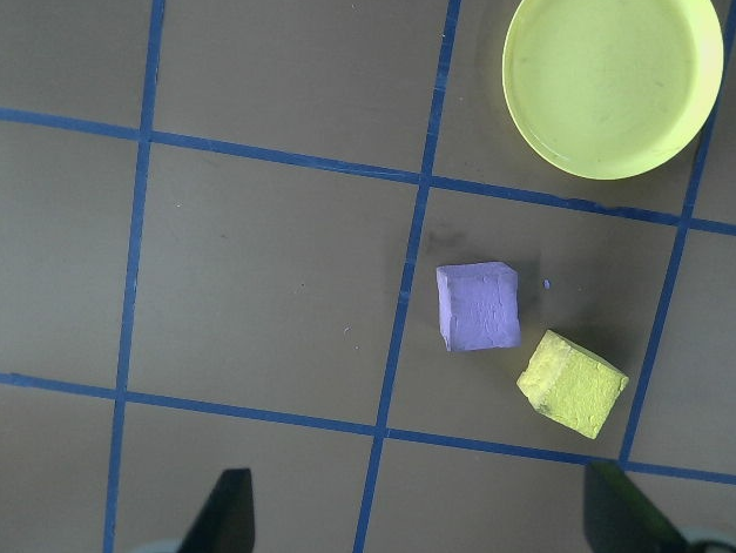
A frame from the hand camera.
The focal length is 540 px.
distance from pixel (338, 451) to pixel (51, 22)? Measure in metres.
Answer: approx. 0.45 metres
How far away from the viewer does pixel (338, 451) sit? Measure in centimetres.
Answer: approx. 52 centimetres
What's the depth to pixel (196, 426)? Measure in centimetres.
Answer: approx. 52 centimetres
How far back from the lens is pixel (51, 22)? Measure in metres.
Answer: approx. 0.45 metres
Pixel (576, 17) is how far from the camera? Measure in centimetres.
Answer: approx. 45 centimetres
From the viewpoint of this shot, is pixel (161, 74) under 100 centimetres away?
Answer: yes
